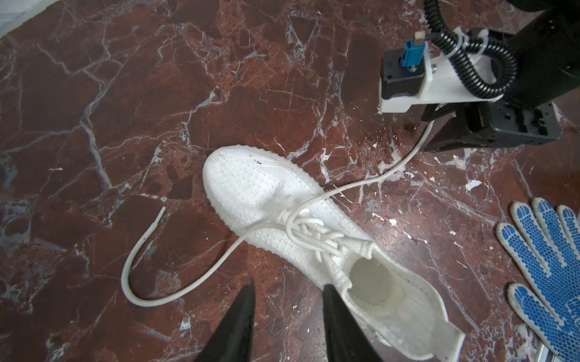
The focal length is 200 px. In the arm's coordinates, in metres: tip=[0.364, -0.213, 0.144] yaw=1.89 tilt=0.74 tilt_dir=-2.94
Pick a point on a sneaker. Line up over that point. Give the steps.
Sneaker: pixel (258, 187)
Where the gripper would land: (273, 264)
Error right in the picture ≈ -0.018 m
Error up in the picture ≈ 0.073 m
Picture right, in the arm's axes = (cos(yaw), sin(yaw)) = (cos(1.89), sin(1.89)) = (-0.314, 0.949)
Picture up, in the arm's axes = (-sin(yaw), cos(yaw)) = (-0.949, -0.314)
Move = error right · picture right + error up · picture up = -0.018 · (-0.314, 0.949) + 0.073 · (-0.949, -0.314) = (-0.064, -0.040) m
Goal = tip + move = (0.364, -0.213) + (-0.064, -0.040) = (0.300, -0.253) m
Length of the move = √((-0.064)² + (-0.040)²) = 0.075 m
Lined up before the move (within 0.02 m)? 0.075 ≥ 0.02, so no
